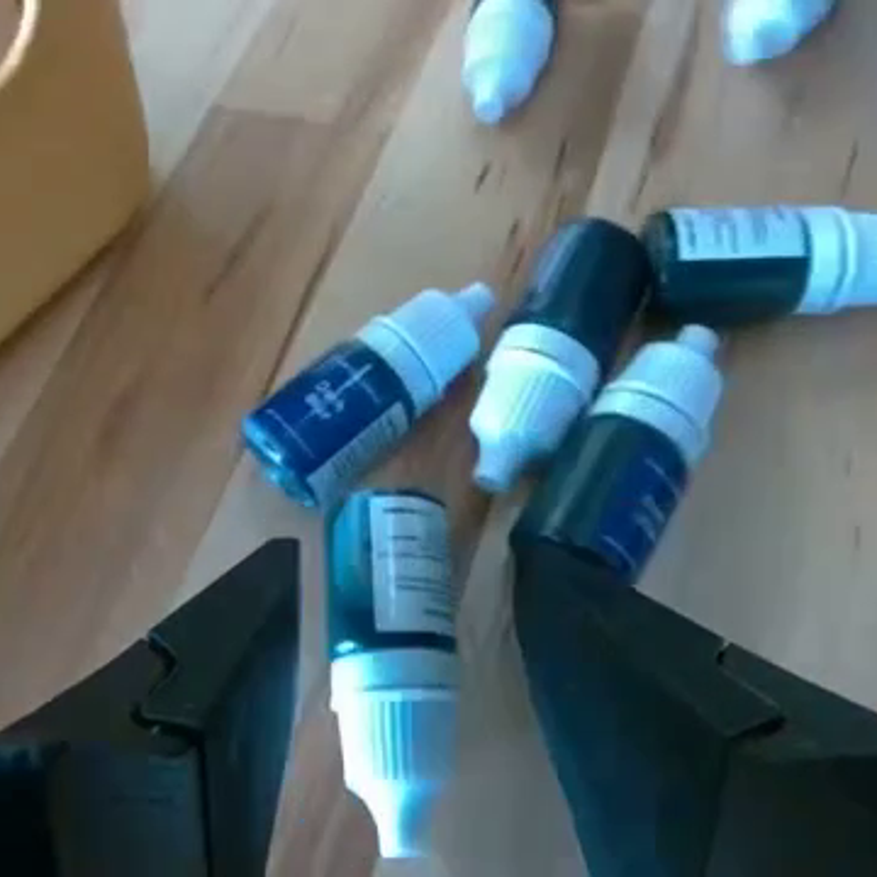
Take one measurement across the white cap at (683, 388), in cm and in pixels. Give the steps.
True size ≈ 1.4 cm
Edges: (633, 360), (714, 406)
Apparent size = √((714 - 633)² + (406 - 360)²) = 93 px
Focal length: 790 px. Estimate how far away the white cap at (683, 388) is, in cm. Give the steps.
Depth = focal length · true size / apparent size = 790 · 1.4 / 93 = 11.9 cm
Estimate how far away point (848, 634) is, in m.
0.114
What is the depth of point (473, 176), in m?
0.161
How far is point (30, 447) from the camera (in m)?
0.146
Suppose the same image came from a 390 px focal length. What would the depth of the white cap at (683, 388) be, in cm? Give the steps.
Depth = focal length · true size / apparent size = 390 · 1.4 / 93 = 5.9 cm
